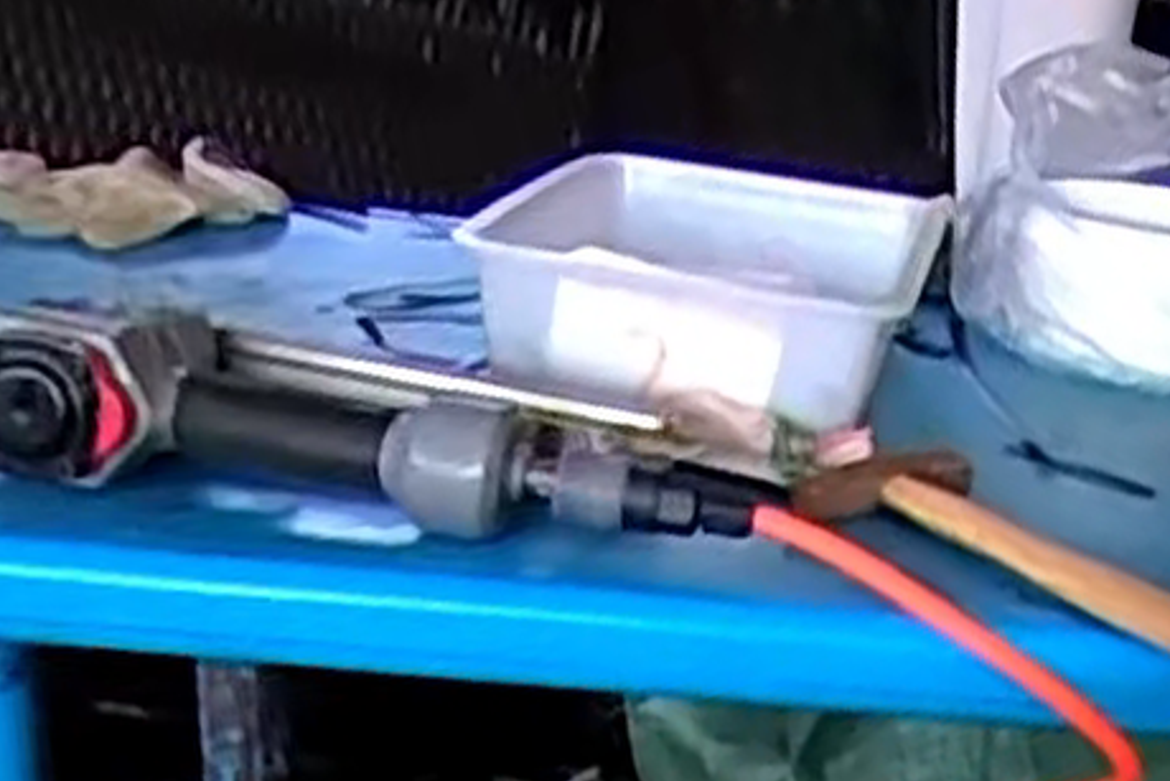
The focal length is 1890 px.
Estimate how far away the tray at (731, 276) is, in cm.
94.6
